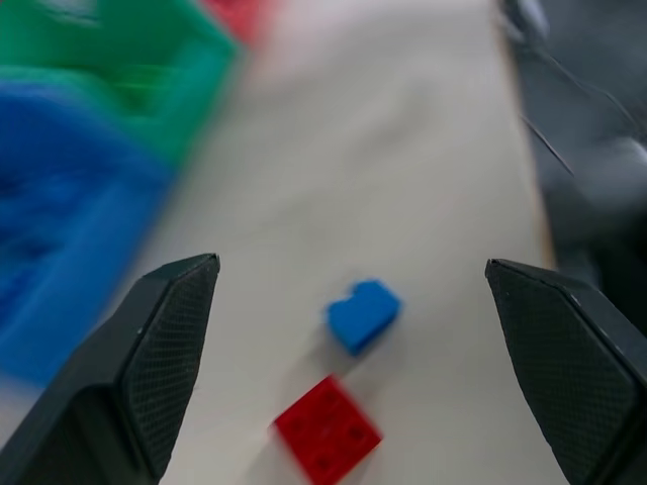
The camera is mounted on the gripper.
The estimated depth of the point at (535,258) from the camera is 20.5 centimeters.
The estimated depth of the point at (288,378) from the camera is 17.9 centimeters.
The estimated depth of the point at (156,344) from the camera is 6.6 centimeters.
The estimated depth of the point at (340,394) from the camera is 16.1 centimeters.
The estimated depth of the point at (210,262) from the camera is 9.6 centimeters.
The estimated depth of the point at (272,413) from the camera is 16.9 centimeters.
